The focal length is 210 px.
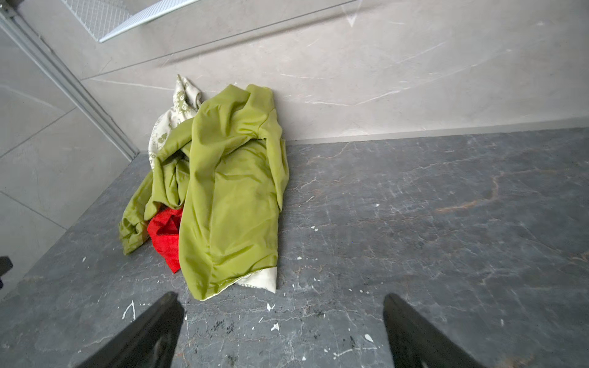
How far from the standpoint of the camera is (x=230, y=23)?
0.390 meters

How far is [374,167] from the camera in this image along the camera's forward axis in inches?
15.41

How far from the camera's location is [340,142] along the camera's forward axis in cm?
46.2

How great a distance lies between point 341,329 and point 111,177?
81.1cm

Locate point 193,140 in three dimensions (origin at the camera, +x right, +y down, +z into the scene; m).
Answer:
(-0.126, -0.058, 0.295)

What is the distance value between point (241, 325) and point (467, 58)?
525mm

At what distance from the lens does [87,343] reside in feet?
1.054

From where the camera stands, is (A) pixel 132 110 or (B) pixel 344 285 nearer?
(B) pixel 344 285

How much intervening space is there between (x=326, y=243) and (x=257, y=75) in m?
0.353

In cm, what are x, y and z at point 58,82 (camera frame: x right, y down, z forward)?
(-61.8, -26.3, 56.9)

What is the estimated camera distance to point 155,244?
35.1 cm

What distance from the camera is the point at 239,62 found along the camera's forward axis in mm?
435

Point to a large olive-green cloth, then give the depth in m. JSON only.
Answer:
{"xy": [229, 191], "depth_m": 0.322}

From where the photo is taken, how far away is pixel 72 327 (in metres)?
0.346

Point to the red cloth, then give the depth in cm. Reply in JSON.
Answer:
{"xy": [166, 235], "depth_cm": 34.1}

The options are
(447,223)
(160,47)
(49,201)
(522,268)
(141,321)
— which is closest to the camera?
(141,321)

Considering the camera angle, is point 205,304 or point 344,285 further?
point 205,304

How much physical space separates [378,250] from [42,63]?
88.5 cm

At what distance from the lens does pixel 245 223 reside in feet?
1.029
